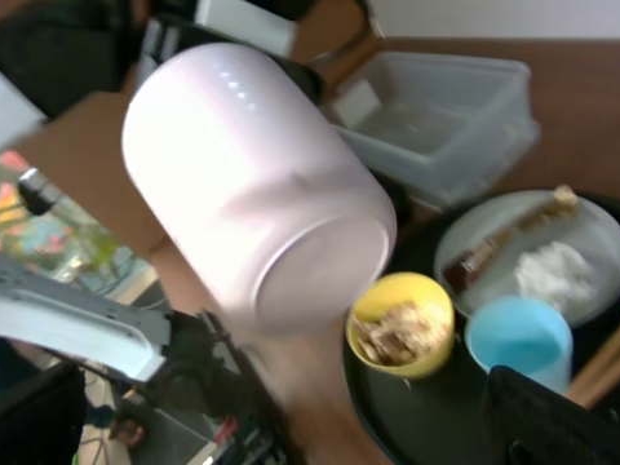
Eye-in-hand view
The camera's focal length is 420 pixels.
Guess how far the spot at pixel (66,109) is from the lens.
~10.2 inches.
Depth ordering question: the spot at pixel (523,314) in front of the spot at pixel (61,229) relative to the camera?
Yes.
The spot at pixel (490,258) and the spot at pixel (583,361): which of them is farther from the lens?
The spot at pixel (490,258).
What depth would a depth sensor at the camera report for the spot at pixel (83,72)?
~9.8 inches.
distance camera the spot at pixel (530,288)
~17.4 inches.
